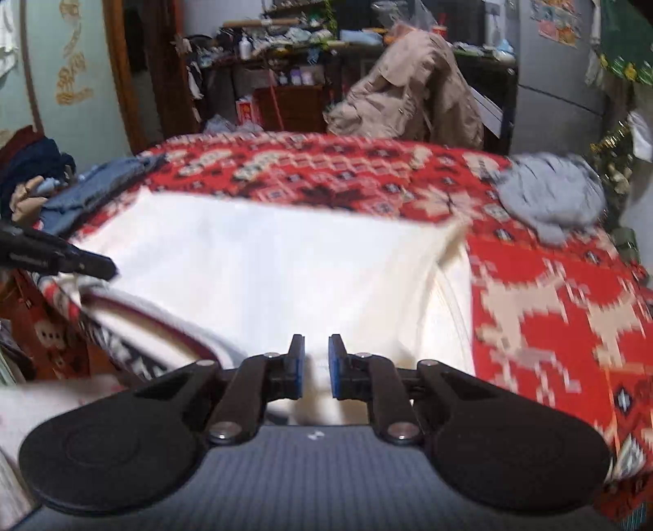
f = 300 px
1. When you look at this photo, can you tell me which of the two, point [307, 238] or point [537, 157], is positioned farther away from the camera that took it?
[a] point [307, 238]
[b] point [537, 157]
b
2. Please tell me the depth of point [329, 526] as seen from the camera.
[a] 0.8 cm
[b] 1.6 cm
[c] 3.3 cm
[d] 6.6 cm
c
3. Is point [322, 105] further away from the camera than point [415, 68]?
[a] No
[b] Yes
b
4. Q: distance between point [322, 105] and point [537, 157]?
[a] 159.0 cm
[b] 315.3 cm
[c] 1240.4 cm
[d] 625.4 cm
a
5. What's the range from the camera to point [505, 124]?
[a] 17.6 cm
[b] 62.4 cm
[c] 33.2 cm
[d] 117.4 cm
d
6. distance from camera to point [346, 109]?
[a] 101.0 cm
[b] 32.8 cm
[c] 57.6 cm
[d] 18.7 cm
a
7. need distance point [307, 238] to point [415, 68]
[a] 85.5 cm
[b] 250.1 cm
[c] 146.2 cm
a
